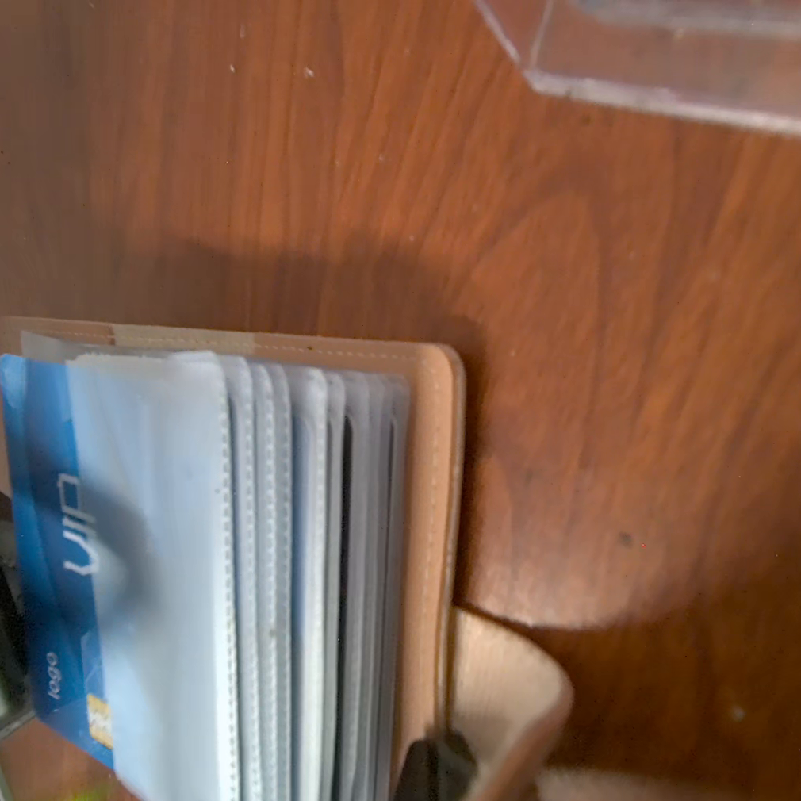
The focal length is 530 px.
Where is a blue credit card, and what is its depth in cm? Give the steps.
Pixel: (52, 520)
Endpoints: (38, 361), (77, 746)
Span in the image = sqrt((77 - 38)^2 + (746 - 361)^2) = 387 px
Physical span: about 8.7 cm
Distance from the camera = focal length * physical span / span in the image = 530 * 8.7 / 387 = 11.9 cm
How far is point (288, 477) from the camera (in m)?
0.080
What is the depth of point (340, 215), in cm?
9.8
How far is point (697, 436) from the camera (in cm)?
6.3
